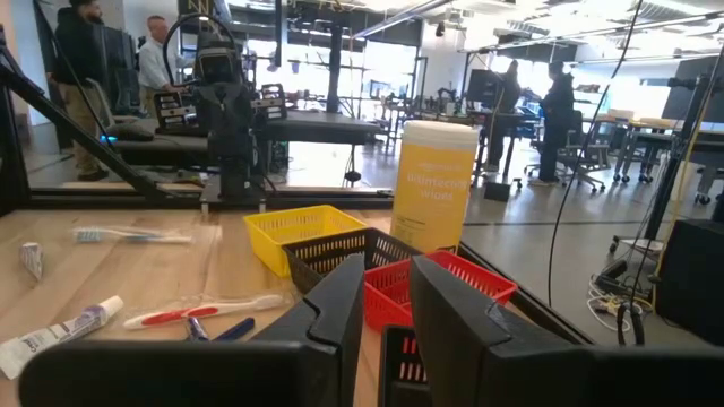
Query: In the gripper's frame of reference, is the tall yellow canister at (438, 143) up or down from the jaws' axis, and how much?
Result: The TCP, moving up or down in gripper coordinates to center on the tall yellow canister at (438, 143), needs to go 0.037 m down.
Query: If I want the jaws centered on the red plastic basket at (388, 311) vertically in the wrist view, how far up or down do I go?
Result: According to the wrist camera, the red plastic basket at (388, 311) sits relative to the claw's center line at 0.170 m down.
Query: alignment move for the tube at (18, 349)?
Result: Relative to where the gripper currently aims, the tube at (18, 349) lies 0.301 m left and 0.168 m down.
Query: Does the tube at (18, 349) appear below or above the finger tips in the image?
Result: The tube at (18, 349) appears below the finger tips in the image.
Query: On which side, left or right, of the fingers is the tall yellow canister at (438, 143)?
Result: Relative to my fingers, the tall yellow canister at (438, 143) is on my right.
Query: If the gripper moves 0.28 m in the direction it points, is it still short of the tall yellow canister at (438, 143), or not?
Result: Yes.
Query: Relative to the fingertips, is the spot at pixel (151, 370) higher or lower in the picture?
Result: In the picture, the spot at pixel (151, 370) appears lower than the fingertips.
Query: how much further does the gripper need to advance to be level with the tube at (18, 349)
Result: To be level with the tube at (18, 349), the gripper must still advance 0.151 m.
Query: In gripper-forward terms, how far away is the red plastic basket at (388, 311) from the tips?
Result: Moving straight along its axis, the tool tip reaches the level of the red plastic basket at (388, 311) after 0.209 m.
